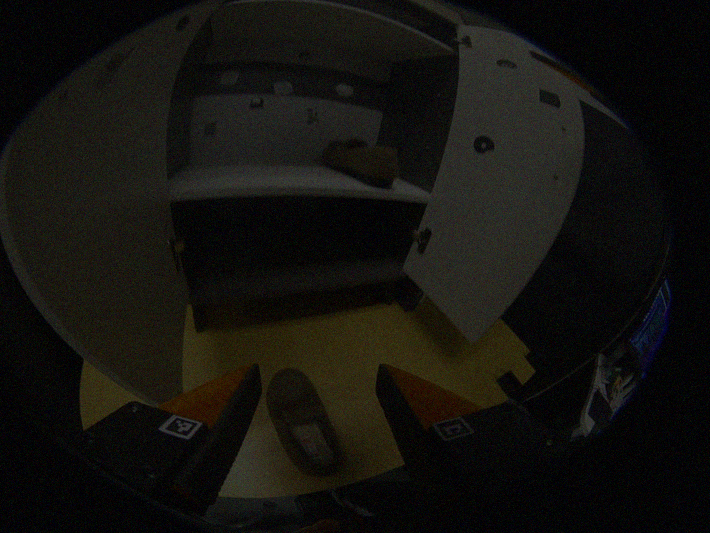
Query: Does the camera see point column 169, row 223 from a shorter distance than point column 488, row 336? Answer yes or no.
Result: yes
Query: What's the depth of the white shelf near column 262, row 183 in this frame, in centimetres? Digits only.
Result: 29.7
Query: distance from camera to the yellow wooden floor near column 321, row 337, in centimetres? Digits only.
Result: 45.7
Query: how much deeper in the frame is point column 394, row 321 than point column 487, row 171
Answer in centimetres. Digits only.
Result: 26.3
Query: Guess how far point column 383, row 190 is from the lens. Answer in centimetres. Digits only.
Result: 36.5
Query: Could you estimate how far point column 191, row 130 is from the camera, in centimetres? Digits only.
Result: 37.4
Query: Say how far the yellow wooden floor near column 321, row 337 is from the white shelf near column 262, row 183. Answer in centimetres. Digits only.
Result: 34.3
